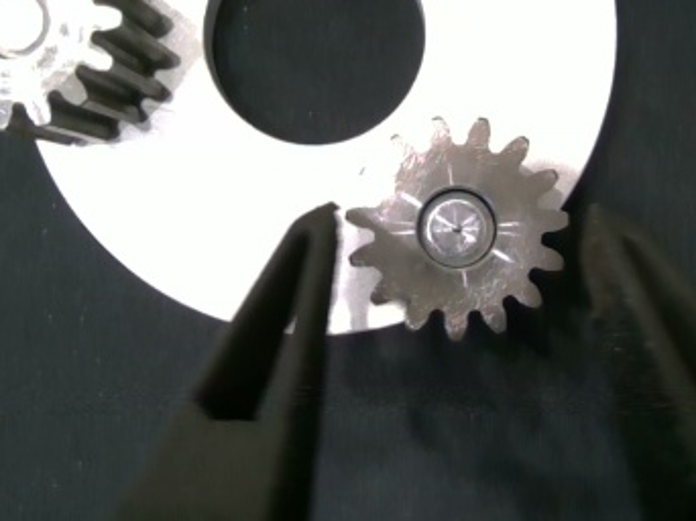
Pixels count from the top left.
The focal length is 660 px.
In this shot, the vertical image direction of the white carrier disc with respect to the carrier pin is up.
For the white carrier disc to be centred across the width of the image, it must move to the left.
